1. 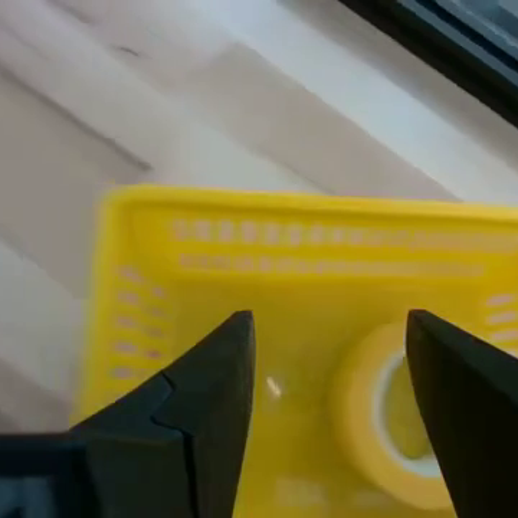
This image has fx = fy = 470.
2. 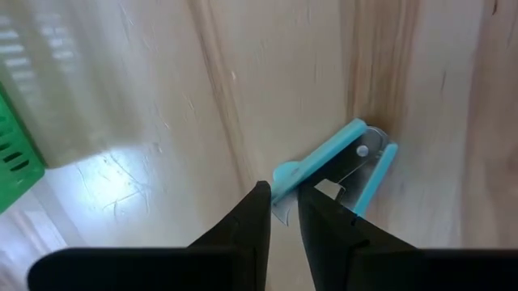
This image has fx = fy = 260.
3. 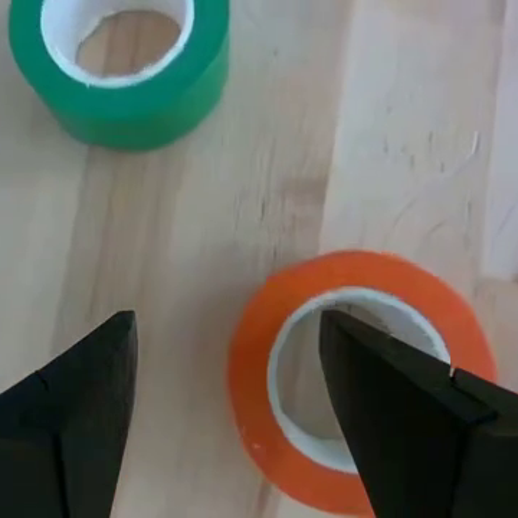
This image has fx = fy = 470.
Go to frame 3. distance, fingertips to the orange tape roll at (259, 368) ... 0.3 inches
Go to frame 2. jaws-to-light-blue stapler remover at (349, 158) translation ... right 1.3 inches, up 0.3 inches and forward 0.8 inches
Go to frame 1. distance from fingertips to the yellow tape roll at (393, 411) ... 2.9 inches
